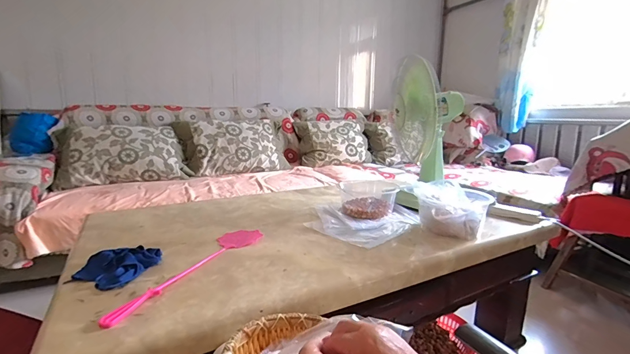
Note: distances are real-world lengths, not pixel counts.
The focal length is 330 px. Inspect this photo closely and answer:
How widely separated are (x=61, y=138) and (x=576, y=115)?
3302mm

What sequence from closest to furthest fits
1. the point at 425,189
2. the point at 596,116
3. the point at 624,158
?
the point at 425,189, the point at 624,158, the point at 596,116

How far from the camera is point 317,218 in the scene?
1.179 meters

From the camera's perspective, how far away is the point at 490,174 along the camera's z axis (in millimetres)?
2380

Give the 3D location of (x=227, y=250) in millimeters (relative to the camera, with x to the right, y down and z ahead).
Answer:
(-238, 201, 903)

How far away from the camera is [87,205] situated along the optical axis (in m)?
1.666

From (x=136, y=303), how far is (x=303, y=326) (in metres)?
0.333

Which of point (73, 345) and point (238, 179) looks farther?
point (238, 179)

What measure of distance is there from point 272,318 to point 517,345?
118.5 centimetres

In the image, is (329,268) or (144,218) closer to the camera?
(329,268)

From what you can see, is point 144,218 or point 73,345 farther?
point 144,218

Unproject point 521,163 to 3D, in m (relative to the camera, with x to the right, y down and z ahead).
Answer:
(1.541, -0.101, 2.485)

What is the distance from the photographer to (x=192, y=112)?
254.8 centimetres

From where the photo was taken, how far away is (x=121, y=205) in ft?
5.653

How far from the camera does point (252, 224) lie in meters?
1.127

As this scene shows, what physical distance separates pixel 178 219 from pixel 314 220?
47.2 centimetres

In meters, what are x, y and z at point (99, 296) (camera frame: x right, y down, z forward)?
(-0.437, 0.243, 0.675)

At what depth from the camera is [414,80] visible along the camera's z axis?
128.2 cm

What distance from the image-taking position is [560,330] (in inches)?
52.00

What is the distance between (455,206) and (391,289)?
390 mm

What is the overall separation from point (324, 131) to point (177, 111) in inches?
46.67

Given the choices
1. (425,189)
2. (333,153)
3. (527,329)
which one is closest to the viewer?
(425,189)

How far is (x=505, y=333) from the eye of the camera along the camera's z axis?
1264 millimetres
